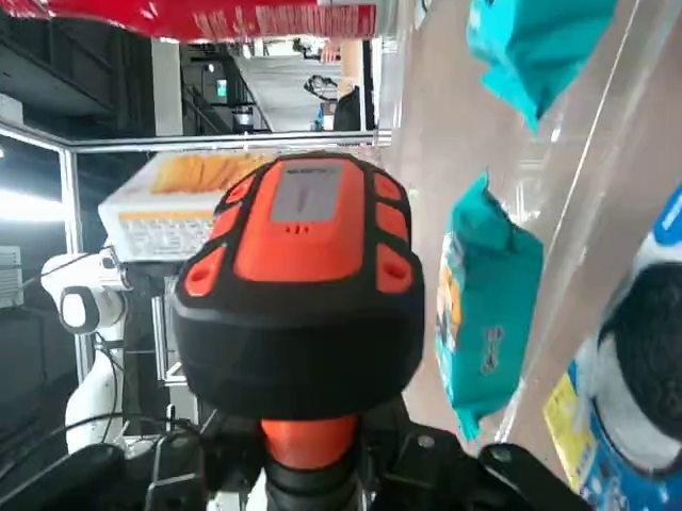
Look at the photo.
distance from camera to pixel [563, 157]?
7.3in
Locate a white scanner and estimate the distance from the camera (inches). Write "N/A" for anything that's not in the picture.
N/A
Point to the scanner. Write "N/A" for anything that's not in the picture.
[298, 245]
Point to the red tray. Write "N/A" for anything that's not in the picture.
N/A
